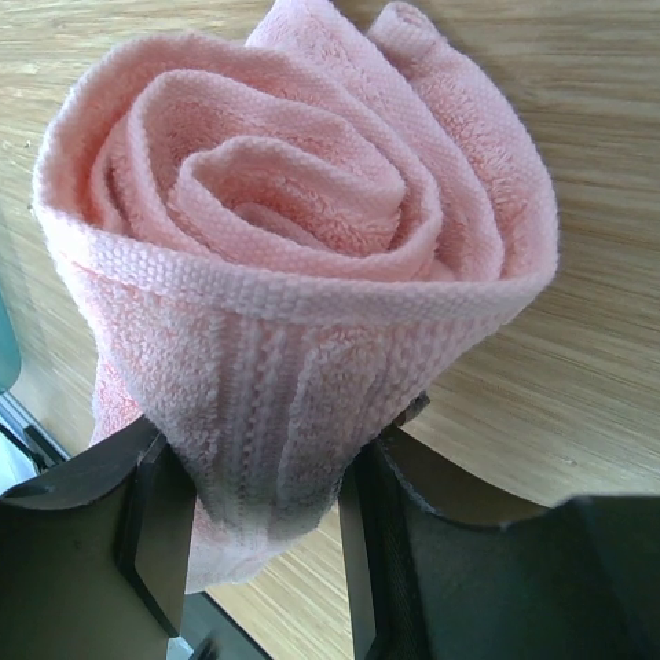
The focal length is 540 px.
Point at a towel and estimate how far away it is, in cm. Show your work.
Pixel: (290, 219)
Edges: (154, 36), (392, 418)
Apparent span = √((392 - 154)² + (418 - 36)²) = 450 px
Real span ≈ 7.6 cm
Distance from the camera = focal length × real span / apparent span = 540 × 7.6 / 450 = 9.1 cm
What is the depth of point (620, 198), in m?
0.106
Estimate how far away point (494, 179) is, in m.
0.101
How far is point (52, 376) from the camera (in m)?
0.464
